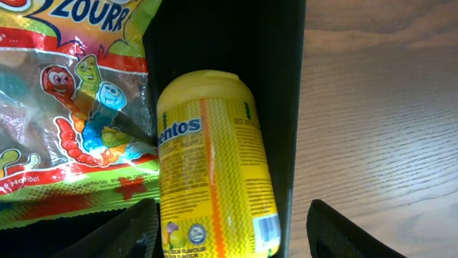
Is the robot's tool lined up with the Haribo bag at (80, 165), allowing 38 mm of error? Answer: No.
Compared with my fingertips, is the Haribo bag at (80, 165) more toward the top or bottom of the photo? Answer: Top.
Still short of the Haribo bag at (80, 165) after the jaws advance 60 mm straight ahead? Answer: No.
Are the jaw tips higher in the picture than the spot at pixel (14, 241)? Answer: Yes.
